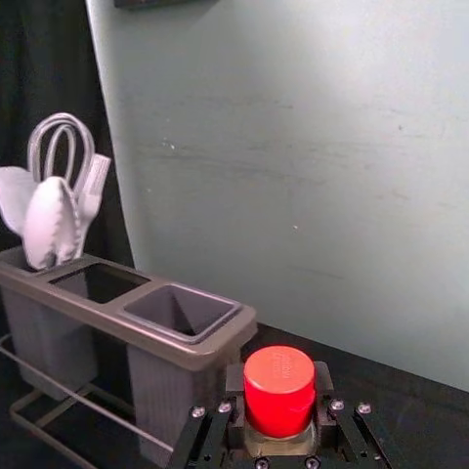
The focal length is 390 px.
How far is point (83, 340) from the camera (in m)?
0.330
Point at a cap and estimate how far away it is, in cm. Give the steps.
Pixel: (278, 388)
Edges: (279, 345), (279, 438)
Size in the image = 438 - 345 = 93 px
Physical size ≈ 3.2 cm
Distance = focal length × physical size / size in the image = 390 × 3.2 / 93 = 13.4 cm
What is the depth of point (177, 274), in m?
1.005
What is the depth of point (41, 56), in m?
0.811
